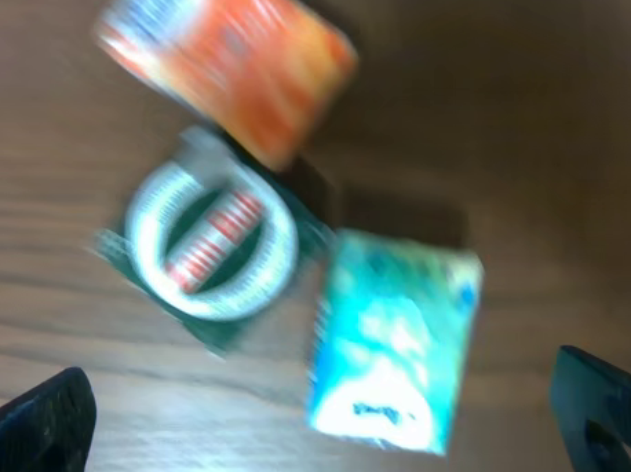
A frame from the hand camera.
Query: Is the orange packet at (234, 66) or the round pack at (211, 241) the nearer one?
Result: The orange packet is the nearer one.
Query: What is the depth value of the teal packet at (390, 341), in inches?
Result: Looks like 6.3in.
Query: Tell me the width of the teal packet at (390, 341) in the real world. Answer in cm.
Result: Maybe 5.6cm.
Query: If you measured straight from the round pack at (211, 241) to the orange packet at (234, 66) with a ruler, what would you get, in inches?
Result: About 2.4in, straight-line.
